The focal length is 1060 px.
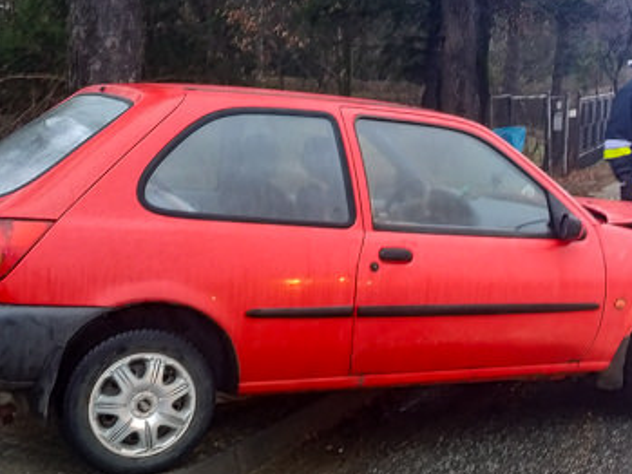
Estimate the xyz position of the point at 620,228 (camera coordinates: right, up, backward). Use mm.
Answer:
(1497, 43, -5073)

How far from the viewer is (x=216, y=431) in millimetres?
4878

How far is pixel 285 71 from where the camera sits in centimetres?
1327

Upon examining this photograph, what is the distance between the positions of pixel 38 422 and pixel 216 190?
1.25m

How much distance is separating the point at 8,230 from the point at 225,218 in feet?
2.69

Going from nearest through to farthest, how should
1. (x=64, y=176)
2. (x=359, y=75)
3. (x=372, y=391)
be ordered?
(x=64, y=176)
(x=372, y=391)
(x=359, y=75)

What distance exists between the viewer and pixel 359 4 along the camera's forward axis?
14100 millimetres

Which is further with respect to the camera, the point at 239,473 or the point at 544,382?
the point at 544,382

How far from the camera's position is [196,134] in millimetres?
4461

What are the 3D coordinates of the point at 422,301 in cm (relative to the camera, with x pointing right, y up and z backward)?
(47, -28, -461)

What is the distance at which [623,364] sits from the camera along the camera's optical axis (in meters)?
5.10

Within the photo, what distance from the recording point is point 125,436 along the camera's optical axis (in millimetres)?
4333

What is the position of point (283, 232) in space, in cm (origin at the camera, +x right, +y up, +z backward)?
(-13, 2, -445)

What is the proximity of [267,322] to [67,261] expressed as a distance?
0.82 metres

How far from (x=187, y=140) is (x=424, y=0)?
34.7 ft

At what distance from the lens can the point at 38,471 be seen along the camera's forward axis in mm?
4456

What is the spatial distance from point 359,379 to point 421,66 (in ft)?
37.3

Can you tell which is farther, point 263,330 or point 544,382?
point 544,382

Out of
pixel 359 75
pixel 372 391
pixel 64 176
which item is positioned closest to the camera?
pixel 64 176

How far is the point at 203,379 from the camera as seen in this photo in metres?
4.42

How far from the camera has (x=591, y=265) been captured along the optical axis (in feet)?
16.1

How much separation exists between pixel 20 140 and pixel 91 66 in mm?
2972

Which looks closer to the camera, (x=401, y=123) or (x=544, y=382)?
(x=401, y=123)
